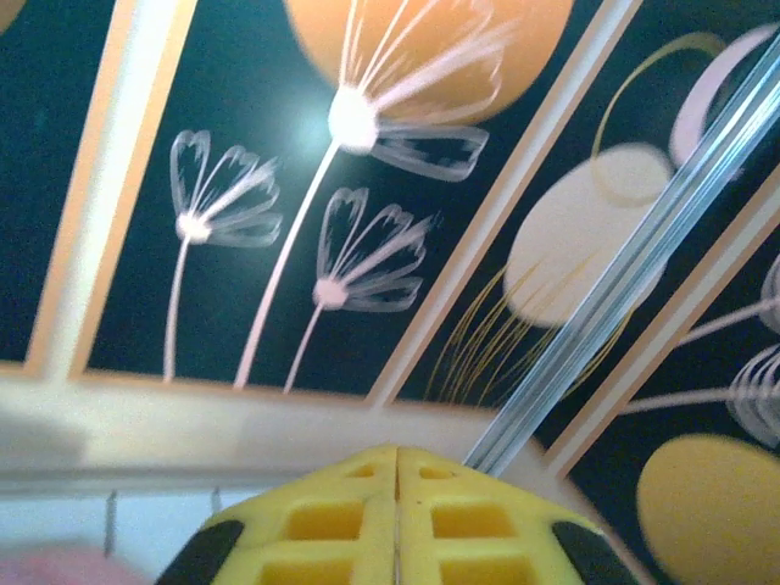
Prompt: How deep is the pink fabric at pixel column 53, row 566 relative to the fingertips, in the gripper's pointing direction? Use a full sentence.
Response: Measured along the approach axis, the fingertips are short of the pink fabric at pixel column 53, row 566 by 15.7 centimetres.

Prompt: quick check: the pink fabric at pixel column 53, row 566 left or right of the tool tip
Use a full sentence.
Response: With the gripper as reference, the pink fabric at pixel column 53, row 566 sits to the left.

